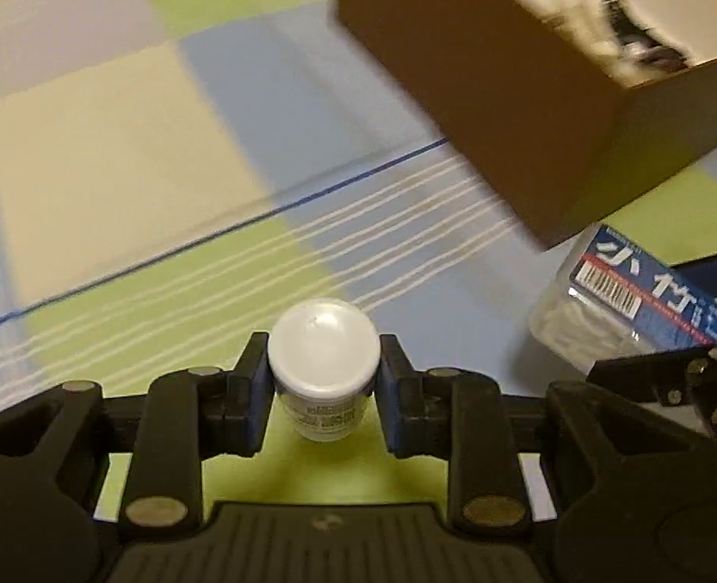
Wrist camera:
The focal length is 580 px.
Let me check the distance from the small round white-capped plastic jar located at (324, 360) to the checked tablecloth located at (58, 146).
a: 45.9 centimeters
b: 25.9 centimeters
b
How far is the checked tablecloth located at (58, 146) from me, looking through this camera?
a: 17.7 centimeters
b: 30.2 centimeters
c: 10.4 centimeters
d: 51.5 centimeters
b
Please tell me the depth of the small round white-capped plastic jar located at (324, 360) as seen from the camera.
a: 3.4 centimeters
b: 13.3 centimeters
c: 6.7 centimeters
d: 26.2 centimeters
b
